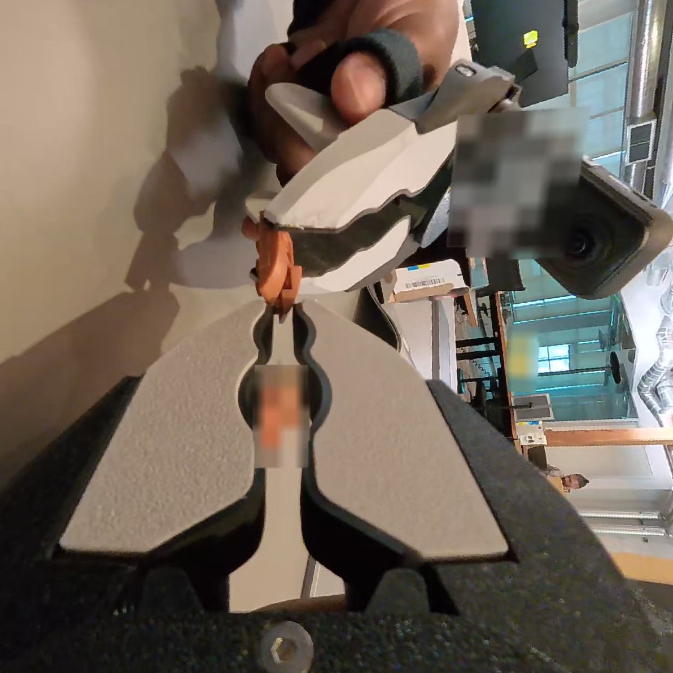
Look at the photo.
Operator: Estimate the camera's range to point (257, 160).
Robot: 241 mm
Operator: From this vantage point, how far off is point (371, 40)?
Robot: 159 mm
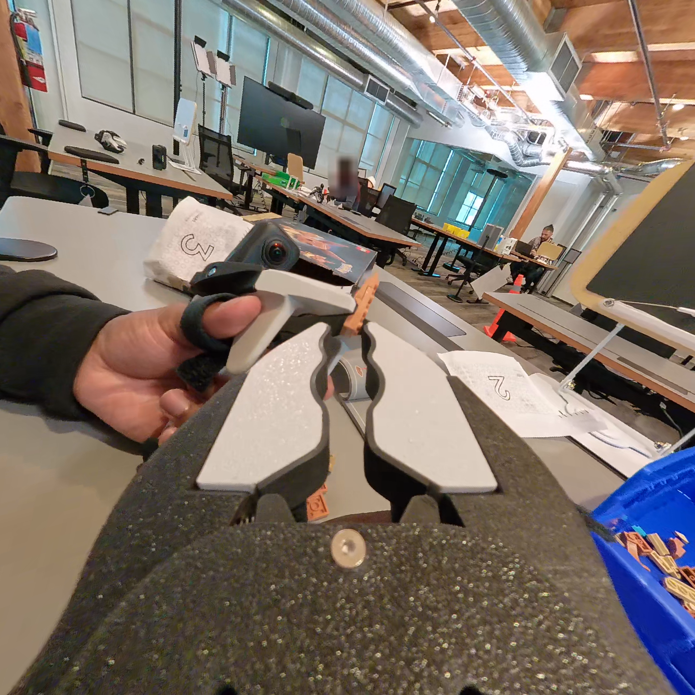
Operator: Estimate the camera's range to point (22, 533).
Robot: 149 mm
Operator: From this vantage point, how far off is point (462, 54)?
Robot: 4409 mm
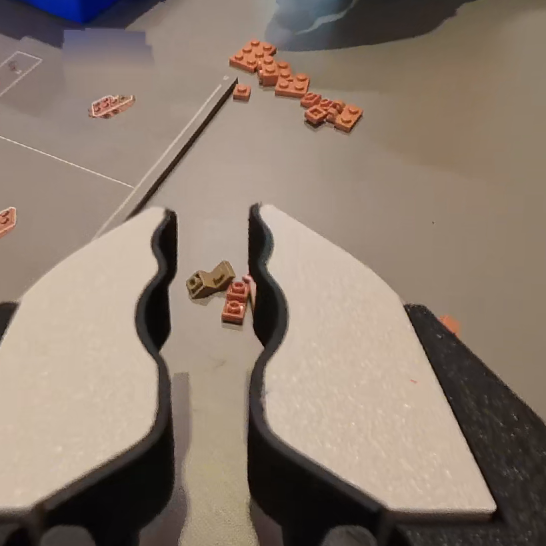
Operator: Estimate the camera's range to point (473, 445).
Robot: 74 mm
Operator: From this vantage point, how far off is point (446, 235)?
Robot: 230 mm
